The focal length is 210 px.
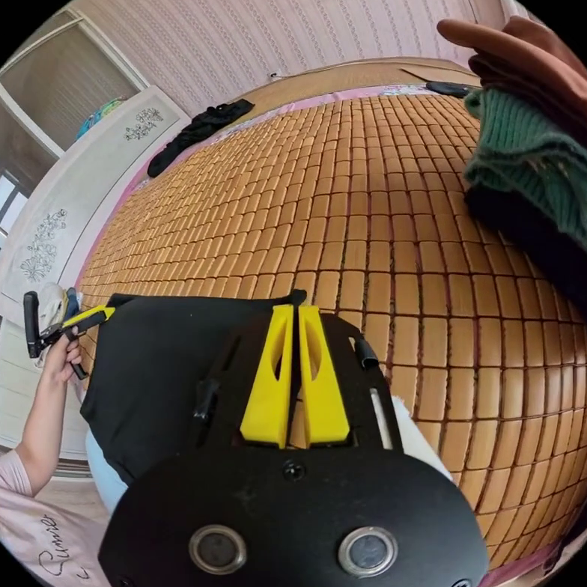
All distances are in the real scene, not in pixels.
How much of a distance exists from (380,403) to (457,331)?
15.6 centimetres

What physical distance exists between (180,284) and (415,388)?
386 millimetres

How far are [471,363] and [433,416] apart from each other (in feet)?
0.194

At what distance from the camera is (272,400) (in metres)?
0.065

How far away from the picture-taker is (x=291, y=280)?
0.836 ft

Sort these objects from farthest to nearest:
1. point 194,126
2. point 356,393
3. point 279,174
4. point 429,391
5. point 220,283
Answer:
point 194,126
point 279,174
point 220,283
point 429,391
point 356,393

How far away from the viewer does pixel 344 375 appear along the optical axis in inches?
2.91

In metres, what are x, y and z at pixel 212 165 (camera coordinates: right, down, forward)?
(-0.252, -0.404, 0.568)

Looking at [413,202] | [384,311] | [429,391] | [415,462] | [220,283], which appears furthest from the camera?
[220,283]

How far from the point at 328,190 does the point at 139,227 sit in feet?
2.180

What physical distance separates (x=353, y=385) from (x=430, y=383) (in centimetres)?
13.7

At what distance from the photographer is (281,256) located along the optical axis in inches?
11.25

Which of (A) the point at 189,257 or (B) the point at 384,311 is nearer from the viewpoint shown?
(B) the point at 384,311

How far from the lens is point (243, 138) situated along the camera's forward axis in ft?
1.957

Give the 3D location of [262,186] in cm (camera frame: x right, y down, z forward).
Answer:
(-6.1, -21.0, 38.6)

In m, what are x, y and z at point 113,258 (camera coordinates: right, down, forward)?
(-0.676, -0.141, 0.620)

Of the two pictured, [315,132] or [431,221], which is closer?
[431,221]

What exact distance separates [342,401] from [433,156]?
0.399 meters

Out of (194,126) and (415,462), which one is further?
(194,126)

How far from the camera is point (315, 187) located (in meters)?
0.324

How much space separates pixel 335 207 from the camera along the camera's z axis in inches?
11.21

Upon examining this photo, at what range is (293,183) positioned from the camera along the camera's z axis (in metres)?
0.350

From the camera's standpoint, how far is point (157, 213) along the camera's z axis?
1.906ft
